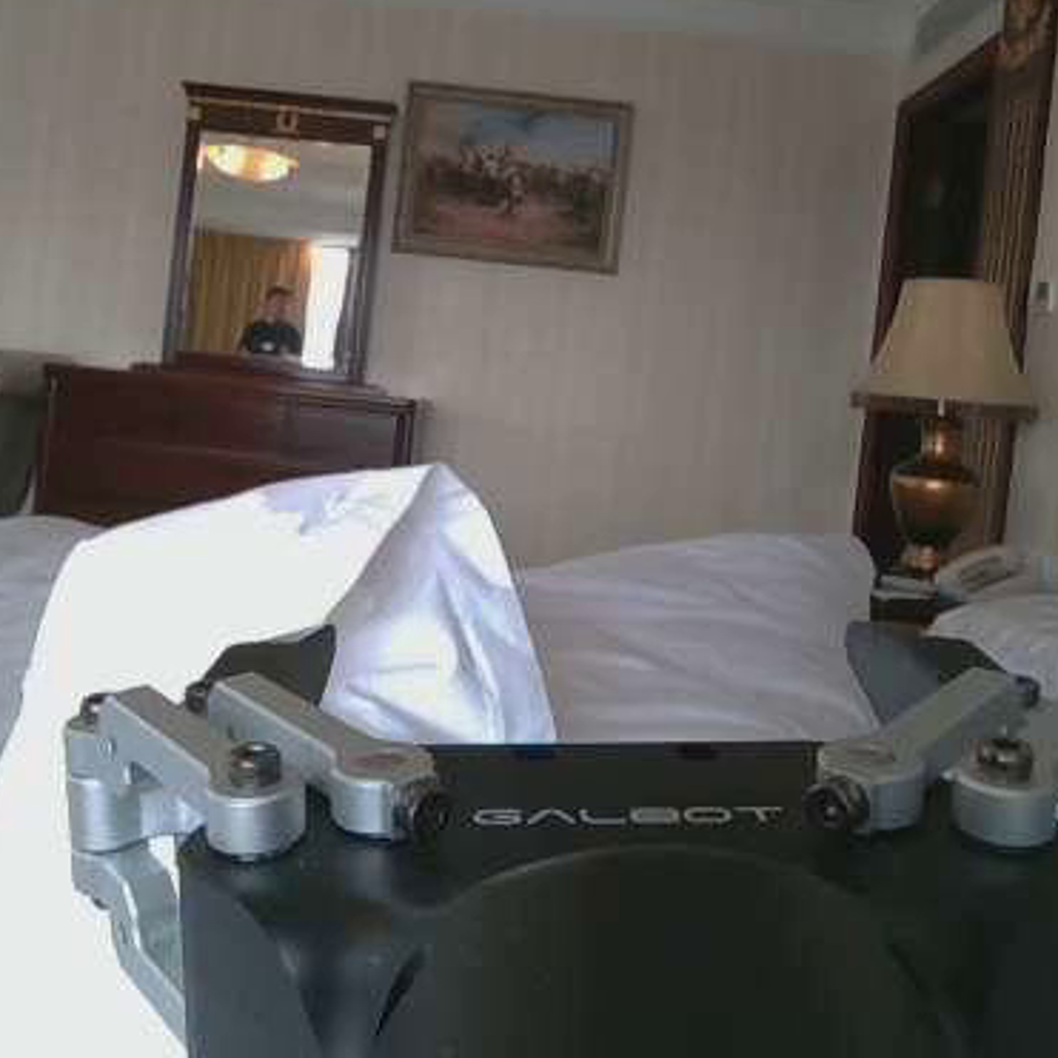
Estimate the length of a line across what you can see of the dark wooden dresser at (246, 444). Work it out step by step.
True span ≈ 112.5 cm
Edge pixels: (44, 444), (412, 444)
Apparent span = 412 - 44 = 368 px
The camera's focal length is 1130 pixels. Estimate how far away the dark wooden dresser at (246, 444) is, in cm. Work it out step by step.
Depth = focal length * true span / apparent span = 1130 * 112.5 / 368 = 345.4 cm
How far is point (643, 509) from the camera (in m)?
3.92
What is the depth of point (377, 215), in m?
3.87
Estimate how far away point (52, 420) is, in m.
3.44
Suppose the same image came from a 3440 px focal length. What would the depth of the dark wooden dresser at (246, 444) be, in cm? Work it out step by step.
Depth = focal length * true span / apparent span = 3440 * 112.5 / 368 = 1051.6 cm
